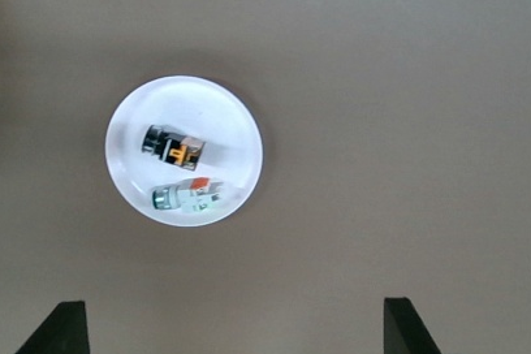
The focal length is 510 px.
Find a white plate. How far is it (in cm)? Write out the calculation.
Location: (189, 104)
Opposite edges: (106, 150), (262, 150)
Size in pixels = 262 - 106 = 156 px
True size ~ 18.4 cm
Depth = focal length * true size / size in pixels = 510 * 18.4 / 156 = 60.2 cm
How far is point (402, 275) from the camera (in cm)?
63.4
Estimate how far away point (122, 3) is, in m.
0.57
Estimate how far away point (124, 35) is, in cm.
58.0
